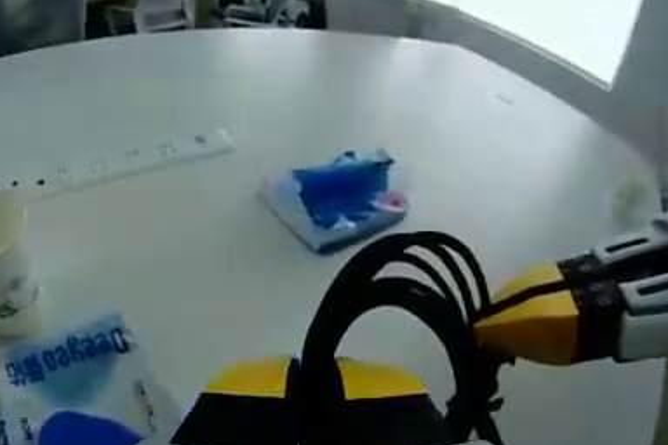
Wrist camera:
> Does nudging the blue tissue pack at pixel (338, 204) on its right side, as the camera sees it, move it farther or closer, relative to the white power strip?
closer
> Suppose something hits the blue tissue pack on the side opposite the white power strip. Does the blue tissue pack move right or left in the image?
left
